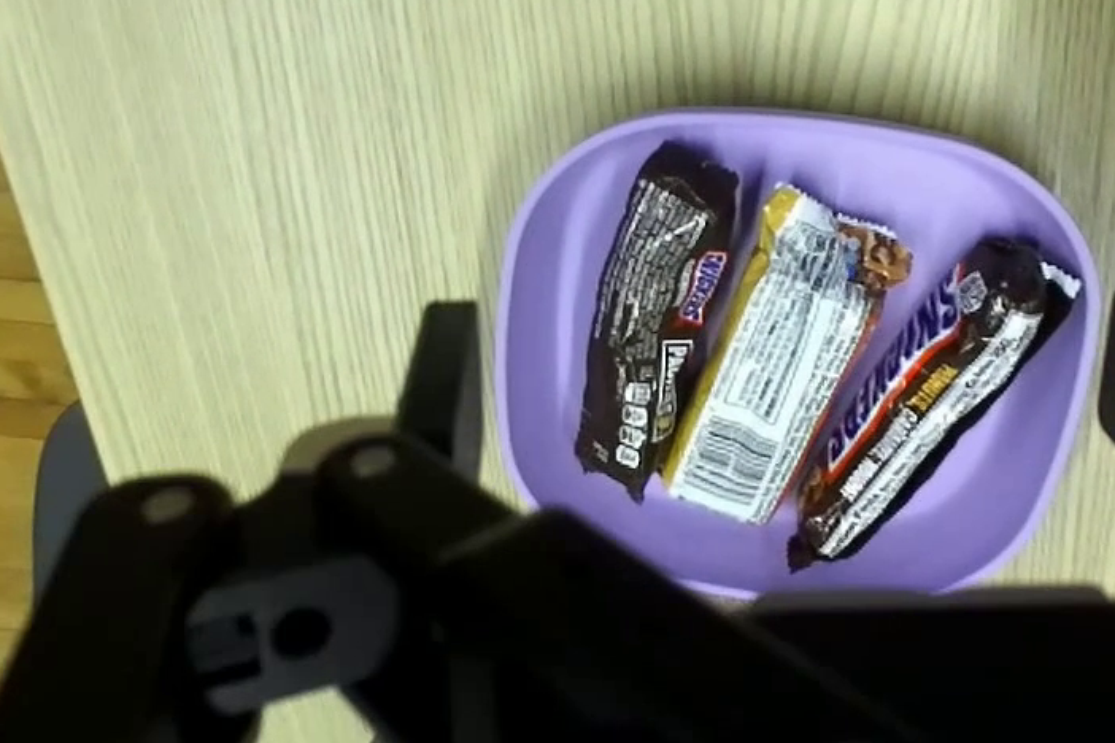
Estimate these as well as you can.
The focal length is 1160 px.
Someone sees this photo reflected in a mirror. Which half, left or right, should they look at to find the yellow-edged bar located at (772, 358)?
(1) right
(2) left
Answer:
2
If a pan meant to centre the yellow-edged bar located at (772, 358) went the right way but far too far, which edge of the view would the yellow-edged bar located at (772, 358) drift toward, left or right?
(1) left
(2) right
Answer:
1
